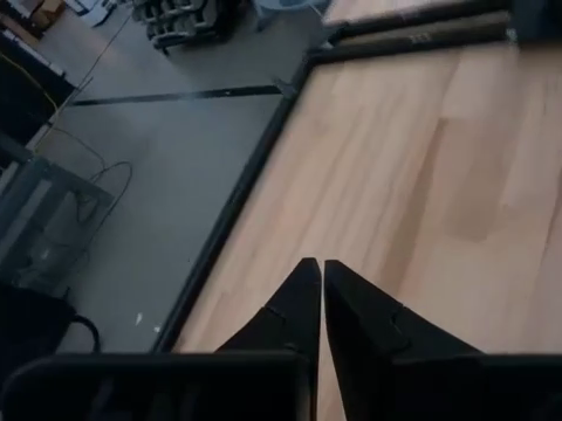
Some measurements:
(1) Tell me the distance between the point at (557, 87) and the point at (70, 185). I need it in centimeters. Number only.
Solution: 277.2
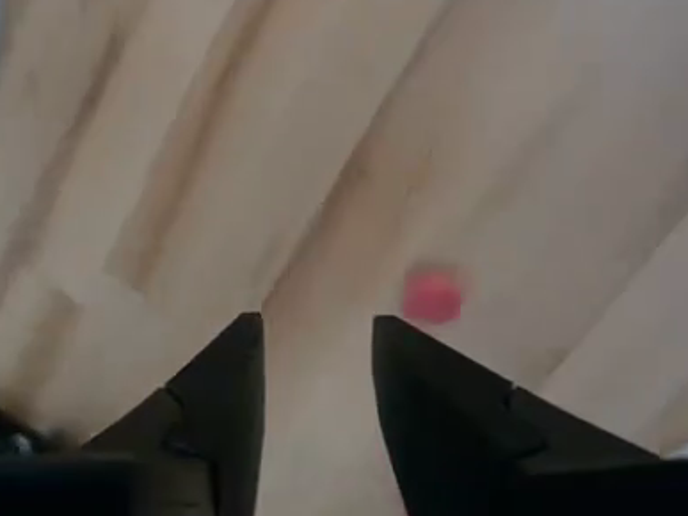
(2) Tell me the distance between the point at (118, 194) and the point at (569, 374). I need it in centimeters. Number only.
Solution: 25.5
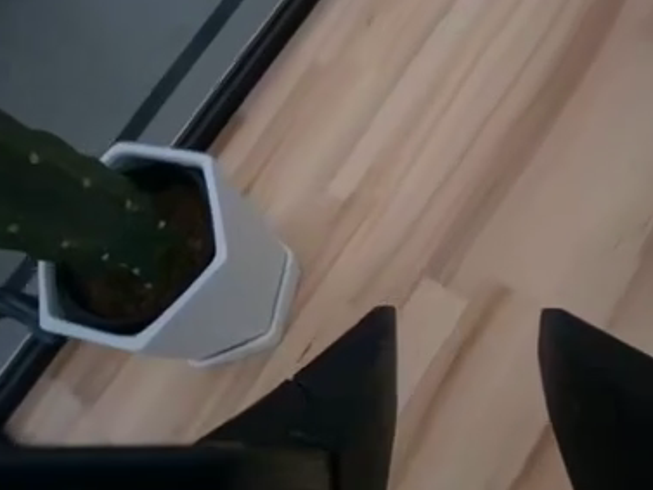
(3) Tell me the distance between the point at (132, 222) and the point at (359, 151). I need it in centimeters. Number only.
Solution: 22.1
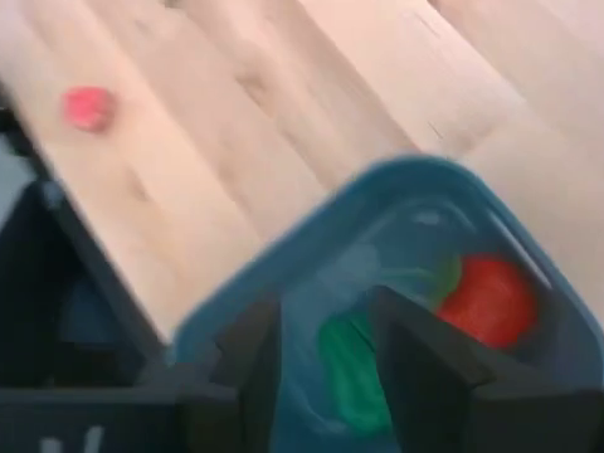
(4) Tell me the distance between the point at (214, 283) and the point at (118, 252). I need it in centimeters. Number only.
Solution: 8.1
